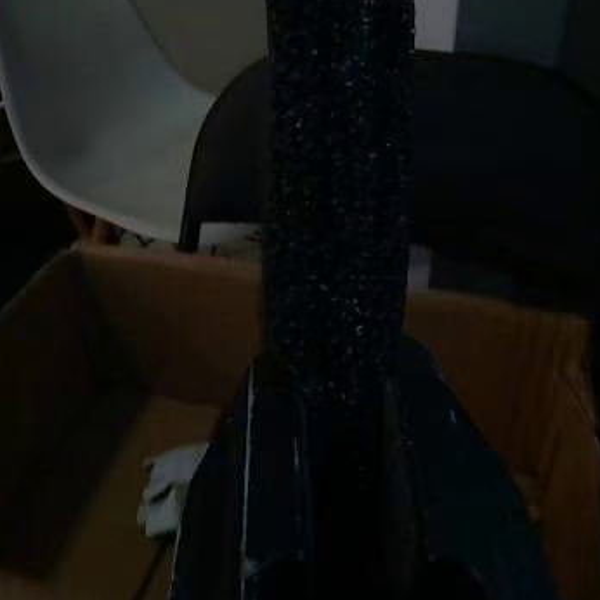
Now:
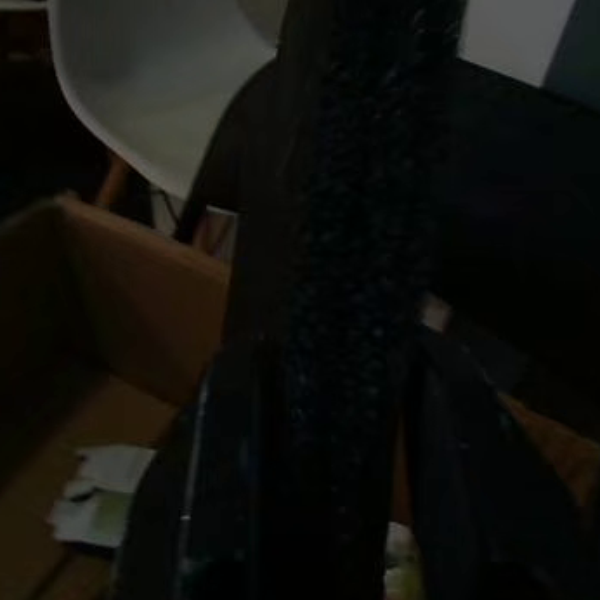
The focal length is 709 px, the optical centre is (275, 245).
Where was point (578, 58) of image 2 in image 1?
[476, 21]
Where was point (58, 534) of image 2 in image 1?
[148, 532]
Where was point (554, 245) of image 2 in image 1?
[498, 173]
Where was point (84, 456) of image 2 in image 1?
[151, 464]
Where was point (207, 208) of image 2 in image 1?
[201, 228]
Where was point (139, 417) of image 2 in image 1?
[188, 421]
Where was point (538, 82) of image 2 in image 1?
[449, 48]
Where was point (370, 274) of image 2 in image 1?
moved
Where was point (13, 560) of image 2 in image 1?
[115, 563]
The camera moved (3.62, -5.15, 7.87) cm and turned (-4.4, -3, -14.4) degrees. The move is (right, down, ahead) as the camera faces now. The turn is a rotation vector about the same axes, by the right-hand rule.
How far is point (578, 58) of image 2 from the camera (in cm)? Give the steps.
In image 1: (476, 21)
Lens distortion: small
With the camera's turn undone = (476, 21) rotated by (4.4, 3, 14.4) degrees = (581, 20)
Shift in y = 20 - 58 = -38 px
Pixels from centre = 20 - 245 = -225 px
Depth = (focal length * move down - pixels from centre * move ahead) / shift = (709 * (-5.15) - (-225) * 7.87) / (-38) = (-3651.35 - (-1770.75)) / (-38) = -1880.6 / (-38) = 49.5 cm
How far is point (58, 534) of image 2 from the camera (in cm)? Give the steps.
In image 1: (148, 532)
Lens distortion: small
With the camera's turn undone = (148, 532) rotated by (4.4, 3, 14.4) degrees = (130, 434)
Shift in y = 434 - 534 = -100 px
Pixels from centre = 434 - 245 = 189 px
Depth = (focal length * move down - pixels from centre * move ahead) / shift = (709 * (-5.15) - 189 * 7.87) / (-100) = (-3651.35 - 1487.43) / (-100) = -5138.78 / (-100) = 51.4 cm
